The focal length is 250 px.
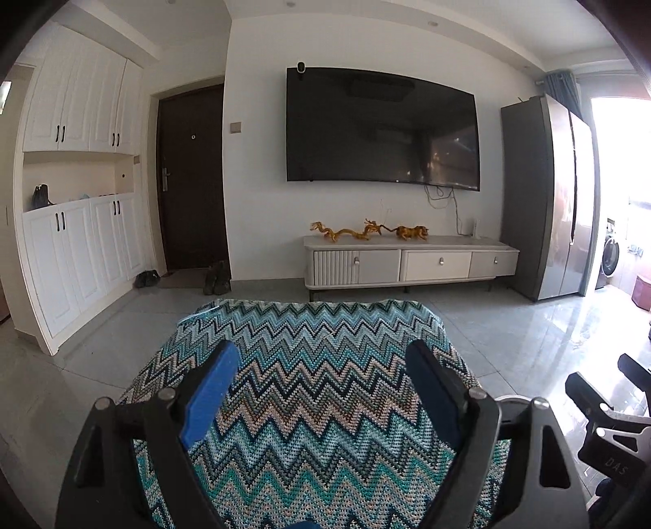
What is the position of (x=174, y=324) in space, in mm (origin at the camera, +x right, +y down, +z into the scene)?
(-983, 336, 1435)

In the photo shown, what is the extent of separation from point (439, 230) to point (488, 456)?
212.1cm

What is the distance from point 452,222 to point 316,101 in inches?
57.32

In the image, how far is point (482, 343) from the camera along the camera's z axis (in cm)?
116.1

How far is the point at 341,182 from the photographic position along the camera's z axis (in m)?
1.71

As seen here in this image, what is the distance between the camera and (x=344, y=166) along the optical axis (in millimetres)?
1644

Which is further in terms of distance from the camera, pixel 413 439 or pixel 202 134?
pixel 202 134

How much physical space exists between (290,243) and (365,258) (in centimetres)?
58.1

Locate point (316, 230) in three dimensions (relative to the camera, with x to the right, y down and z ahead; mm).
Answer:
(-41, -315, 1777)

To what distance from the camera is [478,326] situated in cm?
133.0

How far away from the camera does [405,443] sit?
0.26 m

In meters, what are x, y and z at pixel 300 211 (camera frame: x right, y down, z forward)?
(-0.159, -0.452, 1.767)

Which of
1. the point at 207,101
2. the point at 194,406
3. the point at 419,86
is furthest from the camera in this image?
the point at 207,101

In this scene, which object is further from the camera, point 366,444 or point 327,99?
point 327,99

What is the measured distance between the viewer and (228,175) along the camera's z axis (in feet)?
5.49

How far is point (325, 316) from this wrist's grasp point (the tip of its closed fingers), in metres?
0.47

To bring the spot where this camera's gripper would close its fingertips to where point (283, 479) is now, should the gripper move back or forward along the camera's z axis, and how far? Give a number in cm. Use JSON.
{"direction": "forward", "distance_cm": 8.4}

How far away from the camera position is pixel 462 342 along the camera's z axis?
3.906 ft

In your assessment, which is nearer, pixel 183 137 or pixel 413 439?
pixel 413 439

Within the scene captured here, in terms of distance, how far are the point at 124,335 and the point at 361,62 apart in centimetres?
263.7

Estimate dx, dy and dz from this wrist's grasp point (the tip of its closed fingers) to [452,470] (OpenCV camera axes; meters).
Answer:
(0.034, 0.015, -0.088)

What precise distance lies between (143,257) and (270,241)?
1.53 metres

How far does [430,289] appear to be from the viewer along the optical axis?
1870mm

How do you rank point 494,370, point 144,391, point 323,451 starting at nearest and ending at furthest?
point 323,451 → point 144,391 → point 494,370

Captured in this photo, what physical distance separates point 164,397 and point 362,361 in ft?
1.32

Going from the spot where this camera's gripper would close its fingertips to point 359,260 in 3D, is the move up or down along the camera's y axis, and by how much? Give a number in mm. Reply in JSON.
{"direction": "up", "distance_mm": 127}

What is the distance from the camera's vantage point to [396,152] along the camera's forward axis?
163.0 centimetres
